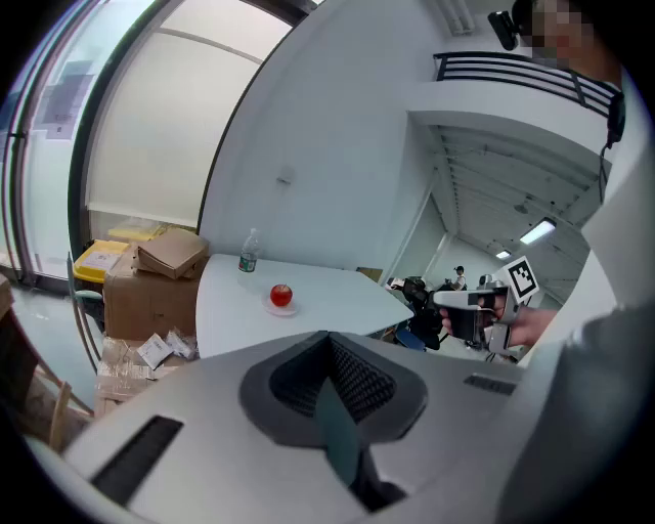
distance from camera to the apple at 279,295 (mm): 499
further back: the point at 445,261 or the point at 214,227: point at 445,261
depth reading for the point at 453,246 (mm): 4537
